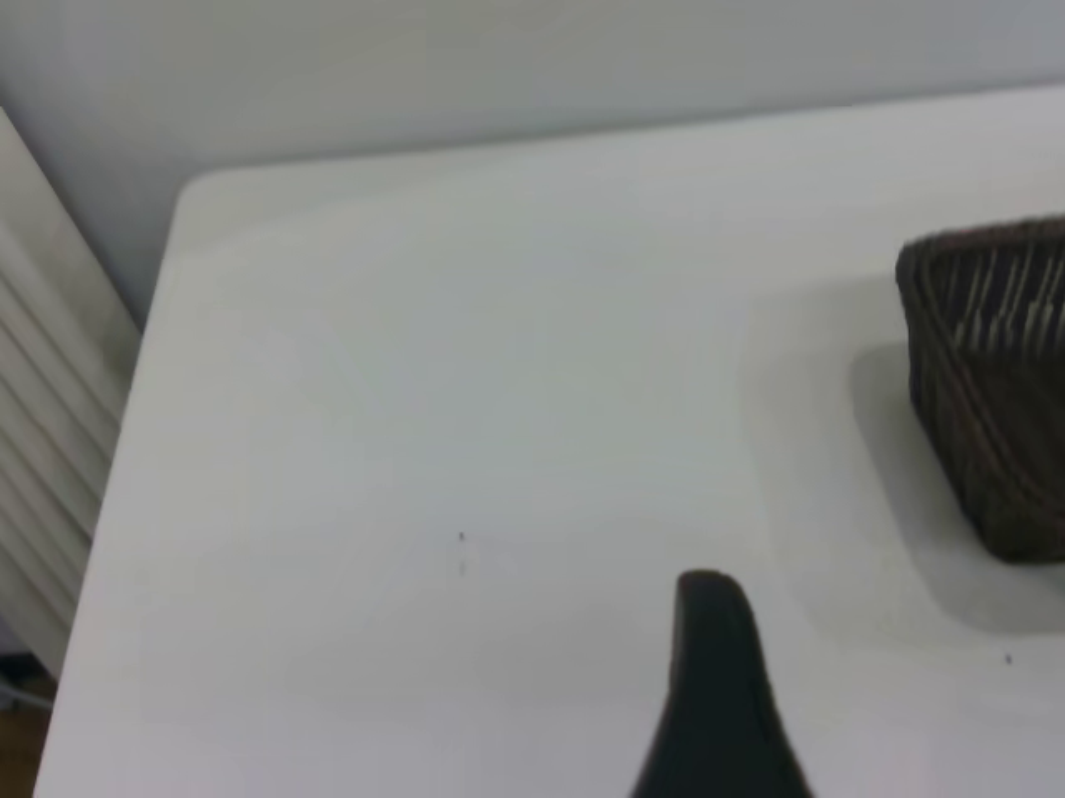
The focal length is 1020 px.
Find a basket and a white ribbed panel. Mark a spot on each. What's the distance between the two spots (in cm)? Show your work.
Basket: at (1000, 383), depth ~ 60.5 cm
White ribbed panel: at (42, 433), depth ~ 88.1 cm
Gap across the image ~ 69.9 cm
Depth gap = 88.1 - 60.5 = 27.6 cm
Distance = sqrt(gap across the image**2 + depth gap**2) = sqrt(69.9**2 + 27.6**2) = 75.2 cm
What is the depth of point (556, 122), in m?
0.813
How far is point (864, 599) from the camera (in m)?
0.536
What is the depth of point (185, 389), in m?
0.663
